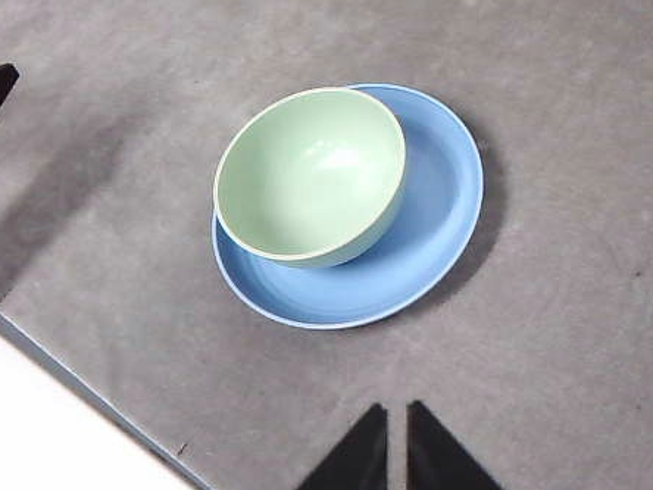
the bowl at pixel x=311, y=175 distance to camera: 49.6 cm
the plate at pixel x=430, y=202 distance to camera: 46.1 cm
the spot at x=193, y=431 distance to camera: 45.2 cm
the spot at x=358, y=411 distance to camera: 41.7 cm
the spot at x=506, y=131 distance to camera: 47.5 cm
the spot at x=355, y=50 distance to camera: 56.2 cm
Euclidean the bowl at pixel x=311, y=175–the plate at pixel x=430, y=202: 9.3 cm
